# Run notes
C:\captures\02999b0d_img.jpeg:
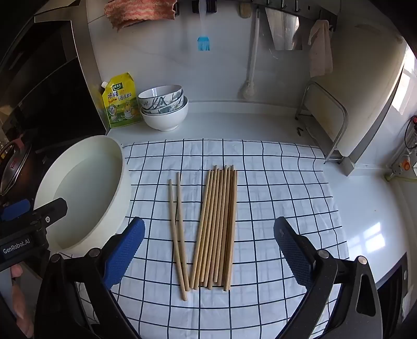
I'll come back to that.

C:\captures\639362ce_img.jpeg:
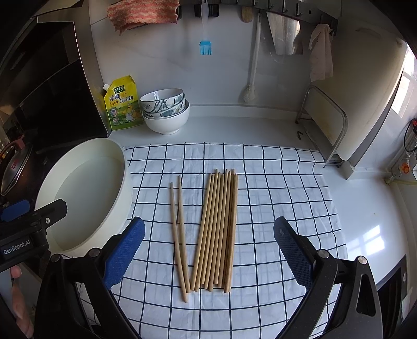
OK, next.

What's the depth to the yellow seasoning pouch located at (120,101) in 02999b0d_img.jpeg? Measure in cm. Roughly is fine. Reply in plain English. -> The yellow seasoning pouch located at (120,101) in 02999b0d_img.jpeg has a depth from the camera of 41 cm.
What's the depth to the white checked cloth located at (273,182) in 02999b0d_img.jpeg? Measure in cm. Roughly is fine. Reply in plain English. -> The white checked cloth located at (273,182) in 02999b0d_img.jpeg sits 33 cm from the camera.
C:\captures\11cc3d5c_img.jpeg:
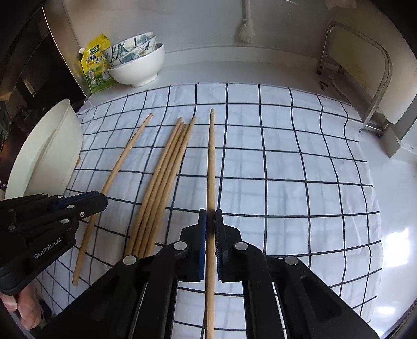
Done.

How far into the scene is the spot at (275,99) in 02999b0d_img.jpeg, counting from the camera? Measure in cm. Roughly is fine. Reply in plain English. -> The spot at (275,99) in 02999b0d_img.jpeg appears at a camera distance of 45 cm.
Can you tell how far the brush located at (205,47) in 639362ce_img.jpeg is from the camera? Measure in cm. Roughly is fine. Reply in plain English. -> The depth of the brush located at (205,47) in 639362ce_img.jpeg is 28 cm.
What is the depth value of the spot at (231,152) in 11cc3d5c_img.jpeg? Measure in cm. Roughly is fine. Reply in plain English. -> The distance from the camera to the spot at (231,152) in 11cc3d5c_img.jpeg comes out to 18 cm.
